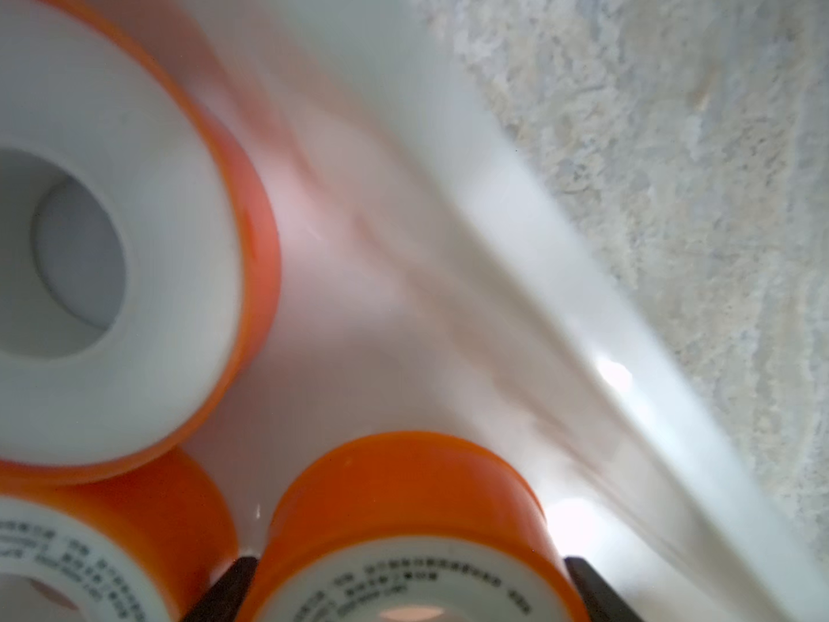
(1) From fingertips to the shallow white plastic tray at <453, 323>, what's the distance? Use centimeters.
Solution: about 5.8 centimeters
